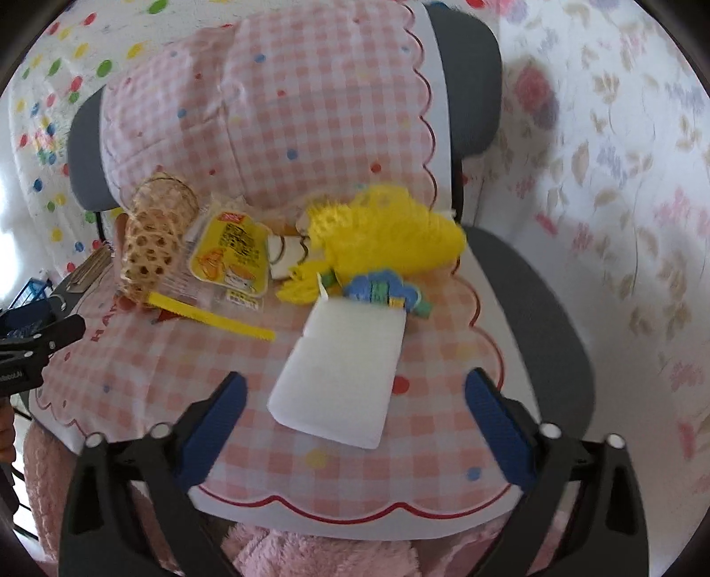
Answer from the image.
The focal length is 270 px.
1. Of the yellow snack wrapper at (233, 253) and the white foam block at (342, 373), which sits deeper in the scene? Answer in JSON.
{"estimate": "yellow snack wrapper"}
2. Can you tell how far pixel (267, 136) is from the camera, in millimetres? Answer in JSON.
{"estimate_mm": 314}
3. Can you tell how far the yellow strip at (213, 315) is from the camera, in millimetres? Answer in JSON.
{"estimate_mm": 194}
